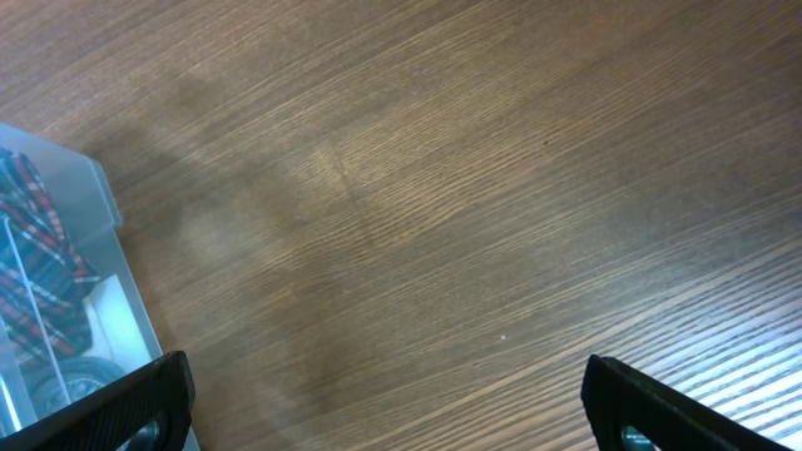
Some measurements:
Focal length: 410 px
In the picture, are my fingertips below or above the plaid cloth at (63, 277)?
Below
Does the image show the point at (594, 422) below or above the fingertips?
Below
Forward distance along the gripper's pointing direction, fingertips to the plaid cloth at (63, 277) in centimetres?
Around 16.1 cm
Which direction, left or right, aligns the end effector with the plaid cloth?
Left
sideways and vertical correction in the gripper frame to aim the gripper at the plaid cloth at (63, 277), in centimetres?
22.9 cm to the left, 7.6 cm down
